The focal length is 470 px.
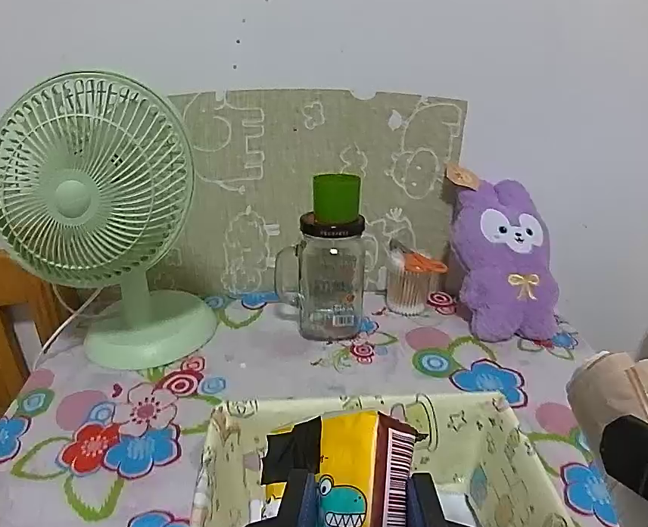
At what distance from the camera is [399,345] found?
531 mm

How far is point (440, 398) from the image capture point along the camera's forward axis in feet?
0.945

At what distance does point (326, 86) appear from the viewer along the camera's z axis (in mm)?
575

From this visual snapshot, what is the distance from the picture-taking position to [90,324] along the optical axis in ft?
1.885

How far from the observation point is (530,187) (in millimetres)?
635

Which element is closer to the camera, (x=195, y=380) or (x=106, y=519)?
(x=106, y=519)

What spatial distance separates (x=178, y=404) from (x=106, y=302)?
287mm

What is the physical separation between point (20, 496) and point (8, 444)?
78 millimetres

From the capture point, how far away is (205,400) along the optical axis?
1.431ft

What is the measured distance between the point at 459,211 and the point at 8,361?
2.423 feet

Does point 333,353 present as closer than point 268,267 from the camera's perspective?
Yes

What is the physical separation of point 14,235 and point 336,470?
423mm

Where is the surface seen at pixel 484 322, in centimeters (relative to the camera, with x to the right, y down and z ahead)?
(19.5, 6.7, 54.1)

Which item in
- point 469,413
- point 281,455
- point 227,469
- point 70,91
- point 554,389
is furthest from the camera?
point 554,389

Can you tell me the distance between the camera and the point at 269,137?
595mm

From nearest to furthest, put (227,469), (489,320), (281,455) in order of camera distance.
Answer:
(281,455) < (227,469) < (489,320)

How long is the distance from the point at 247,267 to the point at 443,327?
28.3cm

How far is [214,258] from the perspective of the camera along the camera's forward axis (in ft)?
2.125

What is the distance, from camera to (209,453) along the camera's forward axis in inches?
9.37

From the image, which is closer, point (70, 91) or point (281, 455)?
point (281, 455)

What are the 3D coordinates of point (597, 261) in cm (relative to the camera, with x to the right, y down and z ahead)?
(45.0, -2.2, 68.2)

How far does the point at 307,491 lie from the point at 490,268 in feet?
1.618

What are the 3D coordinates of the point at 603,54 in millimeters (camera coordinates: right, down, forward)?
(400, -340, 559)
